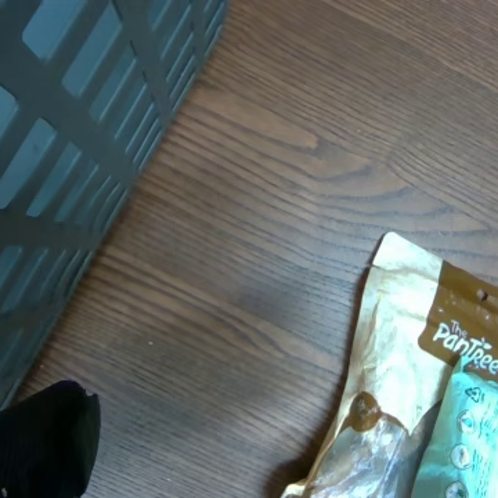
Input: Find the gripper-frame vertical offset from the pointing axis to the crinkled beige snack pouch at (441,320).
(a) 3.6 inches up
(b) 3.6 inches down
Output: b
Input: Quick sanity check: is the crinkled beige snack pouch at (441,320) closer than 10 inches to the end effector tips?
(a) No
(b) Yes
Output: b
